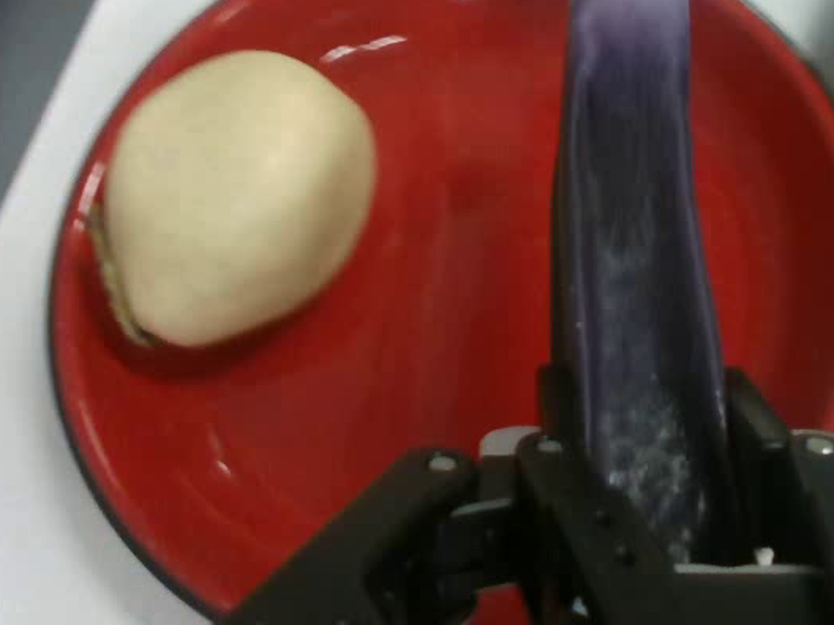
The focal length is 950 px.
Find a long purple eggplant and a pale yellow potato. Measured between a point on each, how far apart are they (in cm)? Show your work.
Long purple eggplant: pixel (635, 336), depth ≈ 16.6 cm
Pale yellow potato: pixel (239, 183), depth ≈ 25.9 cm
Gap in the image plane ≈ 9.8 cm
Depth gap = 25.9 − 16.6 = 9.3 cm
Straight-line distance = √(gap in the image plane² + depth gap²) = √(9.8² + 9.3²) = 13.5 cm
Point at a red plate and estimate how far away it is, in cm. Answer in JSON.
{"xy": [218, 455], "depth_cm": 29.2}
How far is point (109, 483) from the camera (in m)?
0.263
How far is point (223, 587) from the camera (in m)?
0.251
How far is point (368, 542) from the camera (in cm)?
11.3
